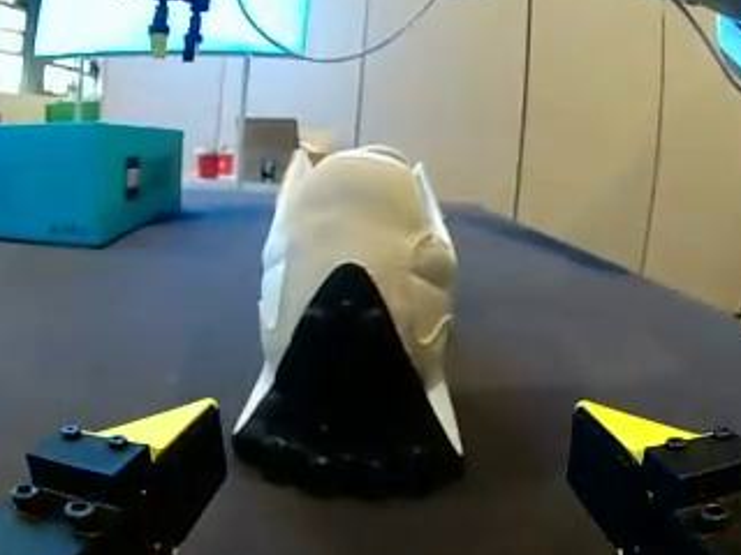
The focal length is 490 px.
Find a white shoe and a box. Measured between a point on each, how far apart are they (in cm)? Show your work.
White shoe: at (346, 415), depth ≈ 16.3 cm
Box: at (38, 183), depth ≈ 44.8 cm
Offset in the image plane ≈ 41.3 cm
Depth offset = 44.8 - 16.3 = 28.5 cm
Straight-line distance = √(offset in the image plane² + depth offset²) = √(41.3² + 28.5²) = 50.2 cm
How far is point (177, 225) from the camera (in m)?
0.643
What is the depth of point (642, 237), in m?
2.443
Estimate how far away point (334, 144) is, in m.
2.340
